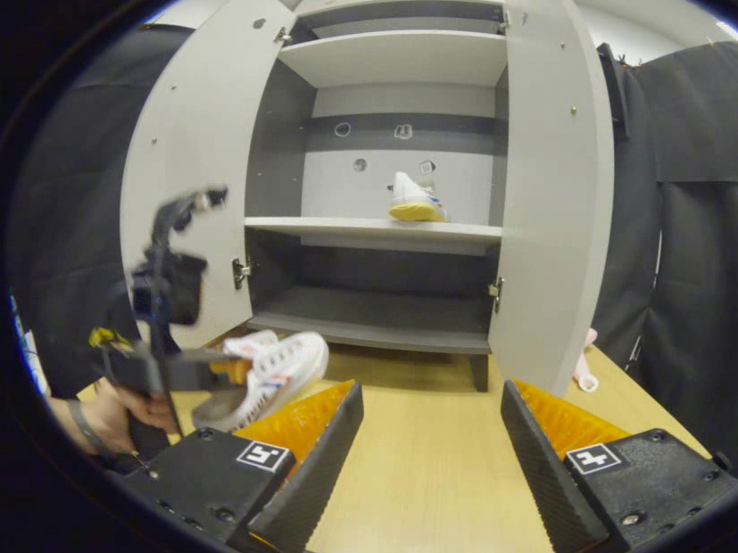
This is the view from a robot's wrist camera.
* **range to the worktop seen at column 429, row 474 (m):** 0.29
* **viewer distance to the surface at column 234, row 145 (m):** 0.42
* **Euclidean distance the surface at column 234, row 145 to the worktop seen at column 429, row 474 (m):** 0.66
